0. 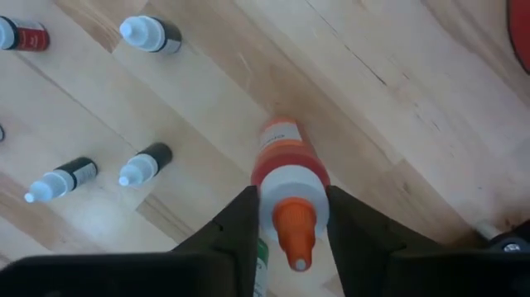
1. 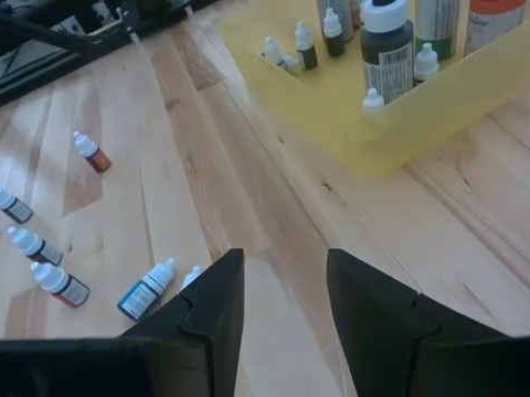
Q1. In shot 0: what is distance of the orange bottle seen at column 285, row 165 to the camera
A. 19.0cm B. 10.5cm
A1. B

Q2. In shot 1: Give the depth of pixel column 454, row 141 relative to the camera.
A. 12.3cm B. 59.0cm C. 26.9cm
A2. C

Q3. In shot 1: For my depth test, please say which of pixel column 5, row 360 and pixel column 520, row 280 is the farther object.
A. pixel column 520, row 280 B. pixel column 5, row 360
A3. A

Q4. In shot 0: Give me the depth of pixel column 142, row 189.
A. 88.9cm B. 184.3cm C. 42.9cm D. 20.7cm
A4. D

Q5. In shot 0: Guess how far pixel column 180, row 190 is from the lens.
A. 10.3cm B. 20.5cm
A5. B

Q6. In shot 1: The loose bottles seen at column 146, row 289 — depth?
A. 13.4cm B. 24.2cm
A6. B

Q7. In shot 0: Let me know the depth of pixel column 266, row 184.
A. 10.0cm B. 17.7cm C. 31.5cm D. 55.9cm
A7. A

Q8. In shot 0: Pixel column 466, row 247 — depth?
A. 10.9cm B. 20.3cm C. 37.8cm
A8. B

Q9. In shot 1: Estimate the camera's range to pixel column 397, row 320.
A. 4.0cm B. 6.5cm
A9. B

